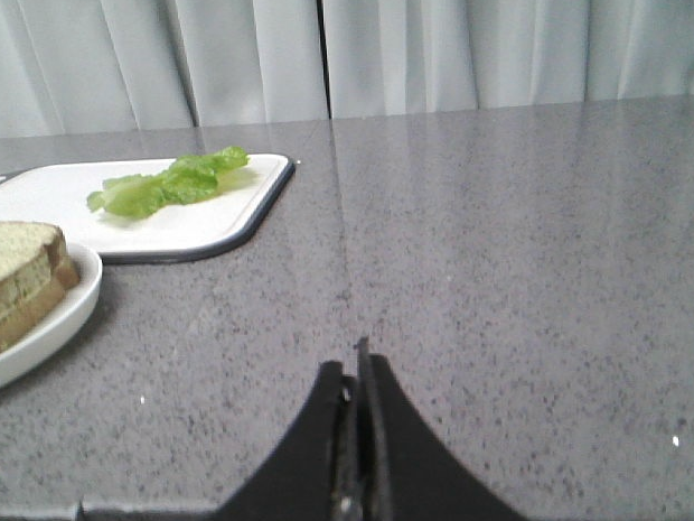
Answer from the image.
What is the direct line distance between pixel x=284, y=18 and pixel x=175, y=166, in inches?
about 12.5 inches
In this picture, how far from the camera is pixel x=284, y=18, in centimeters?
about 70.5 centimeters
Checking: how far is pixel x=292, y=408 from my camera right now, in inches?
about 9.6 inches
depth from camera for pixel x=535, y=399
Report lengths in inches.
about 9.3 inches
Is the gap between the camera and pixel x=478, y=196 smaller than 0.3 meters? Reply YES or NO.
NO
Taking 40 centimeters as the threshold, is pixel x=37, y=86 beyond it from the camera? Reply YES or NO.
YES
